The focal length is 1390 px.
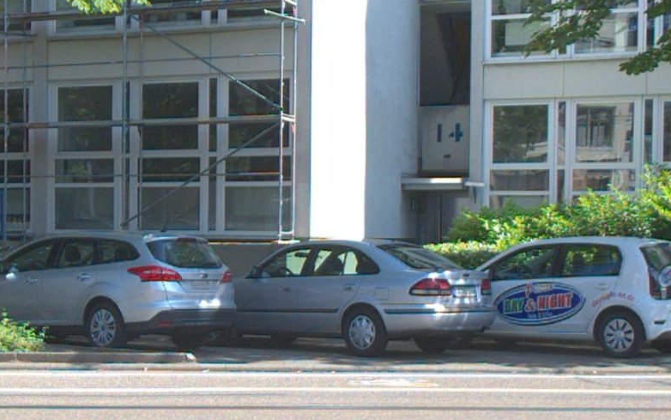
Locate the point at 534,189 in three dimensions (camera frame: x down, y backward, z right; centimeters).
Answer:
(-42, -3154, 435)

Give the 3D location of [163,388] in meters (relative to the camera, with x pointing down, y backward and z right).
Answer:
(1.63, -13.13, -1.63)

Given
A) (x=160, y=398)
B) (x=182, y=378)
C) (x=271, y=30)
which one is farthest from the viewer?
(x=271, y=30)

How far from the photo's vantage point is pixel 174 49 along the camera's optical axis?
86.7 ft

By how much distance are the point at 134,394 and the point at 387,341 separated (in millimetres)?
5429

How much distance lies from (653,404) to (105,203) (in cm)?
1646

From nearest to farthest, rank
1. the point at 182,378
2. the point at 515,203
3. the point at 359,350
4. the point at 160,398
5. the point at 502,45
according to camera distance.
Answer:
the point at 160,398 < the point at 182,378 < the point at 359,350 < the point at 515,203 < the point at 502,45

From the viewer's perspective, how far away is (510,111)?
3476cm

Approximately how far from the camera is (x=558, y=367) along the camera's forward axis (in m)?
16.3

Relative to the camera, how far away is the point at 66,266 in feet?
59.2

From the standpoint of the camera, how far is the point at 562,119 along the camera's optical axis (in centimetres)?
3673

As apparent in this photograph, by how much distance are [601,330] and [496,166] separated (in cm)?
1388

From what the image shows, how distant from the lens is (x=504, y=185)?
1360 inches

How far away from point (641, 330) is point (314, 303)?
404 centimetres

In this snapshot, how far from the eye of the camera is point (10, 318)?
59.5 feet

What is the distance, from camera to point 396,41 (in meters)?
31.4

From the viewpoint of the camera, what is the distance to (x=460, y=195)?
107ft

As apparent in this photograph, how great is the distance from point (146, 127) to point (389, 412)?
52.4 feet

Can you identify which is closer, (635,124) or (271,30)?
(271,30)

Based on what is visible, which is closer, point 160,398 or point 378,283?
point 160,398

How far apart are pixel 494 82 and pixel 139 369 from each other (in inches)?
702

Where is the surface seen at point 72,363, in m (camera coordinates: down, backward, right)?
(1.66, -15.53, -2.99)

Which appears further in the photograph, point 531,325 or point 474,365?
point 531,325
